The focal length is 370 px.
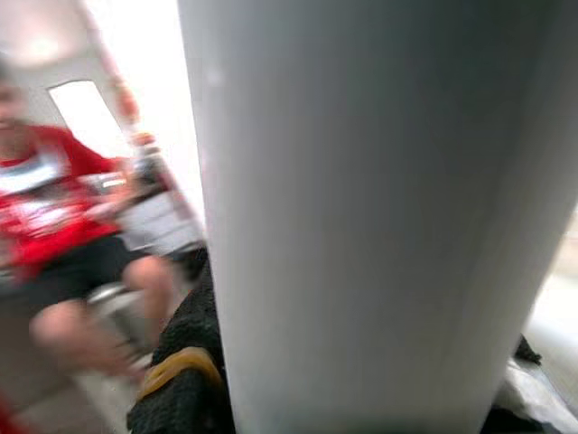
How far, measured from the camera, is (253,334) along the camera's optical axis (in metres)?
0.059

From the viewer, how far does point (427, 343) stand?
53 millimetres

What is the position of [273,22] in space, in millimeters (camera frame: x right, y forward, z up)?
(-2, 39, 21)

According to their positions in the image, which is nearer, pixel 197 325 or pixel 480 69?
pixel 480 69

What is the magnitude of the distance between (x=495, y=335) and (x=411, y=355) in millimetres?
14

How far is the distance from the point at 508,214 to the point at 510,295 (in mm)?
15

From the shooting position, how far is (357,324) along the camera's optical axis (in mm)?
51

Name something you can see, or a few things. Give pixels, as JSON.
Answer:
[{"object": "blurred person", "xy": [64, 226]}]

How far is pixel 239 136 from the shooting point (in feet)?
0.154

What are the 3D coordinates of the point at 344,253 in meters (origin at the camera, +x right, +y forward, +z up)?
(0.007, 0.046, -0.005)

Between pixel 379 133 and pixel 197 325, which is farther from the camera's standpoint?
pixel 197 325

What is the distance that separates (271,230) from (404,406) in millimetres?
37

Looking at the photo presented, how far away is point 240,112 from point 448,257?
32 mm

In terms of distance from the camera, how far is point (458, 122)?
3.9 cm

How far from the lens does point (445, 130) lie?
3.9cm

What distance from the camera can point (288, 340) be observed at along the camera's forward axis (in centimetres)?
5.5

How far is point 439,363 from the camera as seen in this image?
5.5 cm
